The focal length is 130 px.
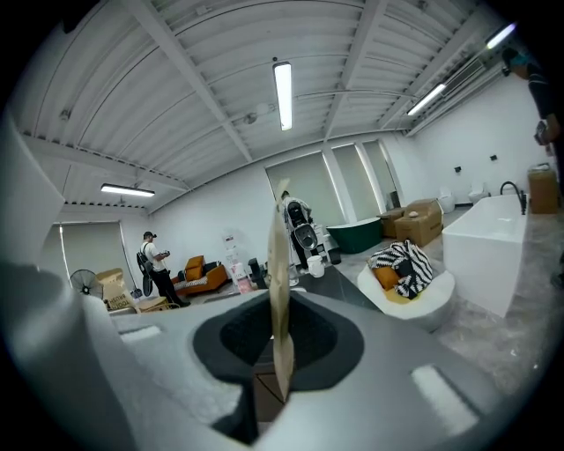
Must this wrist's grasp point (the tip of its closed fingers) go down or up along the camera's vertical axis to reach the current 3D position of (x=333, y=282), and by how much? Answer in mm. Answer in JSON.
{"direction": "down", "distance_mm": 210}

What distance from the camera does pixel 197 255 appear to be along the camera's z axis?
3319 millimetres

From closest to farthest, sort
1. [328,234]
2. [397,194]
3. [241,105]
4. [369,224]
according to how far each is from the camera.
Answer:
[241,105] → [369,224] → [328,234] → [397,194]

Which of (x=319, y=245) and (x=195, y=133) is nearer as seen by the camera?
(x=195, y=133)

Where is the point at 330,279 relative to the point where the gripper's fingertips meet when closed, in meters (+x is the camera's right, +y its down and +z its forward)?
(0.233, 0.212, 0.498)

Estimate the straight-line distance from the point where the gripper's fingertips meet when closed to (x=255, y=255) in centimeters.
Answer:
330.1

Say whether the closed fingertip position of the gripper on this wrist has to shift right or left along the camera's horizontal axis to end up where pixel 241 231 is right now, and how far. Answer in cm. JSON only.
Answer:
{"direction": "left", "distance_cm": 104.5}

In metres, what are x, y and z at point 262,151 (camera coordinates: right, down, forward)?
(-0.526, -1.830, 3.003)

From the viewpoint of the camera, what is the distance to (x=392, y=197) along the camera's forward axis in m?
3.322

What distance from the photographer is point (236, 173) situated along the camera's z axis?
3.276 m

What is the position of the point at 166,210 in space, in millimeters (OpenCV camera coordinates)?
(-3698, -485, 3384)

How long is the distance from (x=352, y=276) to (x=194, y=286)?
3.333 metres

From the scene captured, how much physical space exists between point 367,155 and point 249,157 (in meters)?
3.228

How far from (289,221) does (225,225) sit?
74.01 inches

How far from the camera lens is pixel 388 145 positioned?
3075 mm

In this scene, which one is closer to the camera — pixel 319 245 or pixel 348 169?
pixel 319 245

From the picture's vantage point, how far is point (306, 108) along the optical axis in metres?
2.012

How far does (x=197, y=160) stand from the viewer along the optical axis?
8.141 feet

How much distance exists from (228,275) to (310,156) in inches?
152.78

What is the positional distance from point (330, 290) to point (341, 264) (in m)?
2.090

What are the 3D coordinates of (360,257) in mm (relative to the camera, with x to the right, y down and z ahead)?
(1484, 620, 2317)

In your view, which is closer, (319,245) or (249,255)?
(319,245)

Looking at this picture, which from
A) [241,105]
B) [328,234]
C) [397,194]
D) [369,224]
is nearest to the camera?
[241,105]

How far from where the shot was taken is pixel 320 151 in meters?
3.304

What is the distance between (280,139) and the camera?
2851 millimetres

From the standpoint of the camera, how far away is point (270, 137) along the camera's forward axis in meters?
2.659

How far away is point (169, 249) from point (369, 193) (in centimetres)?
612.4
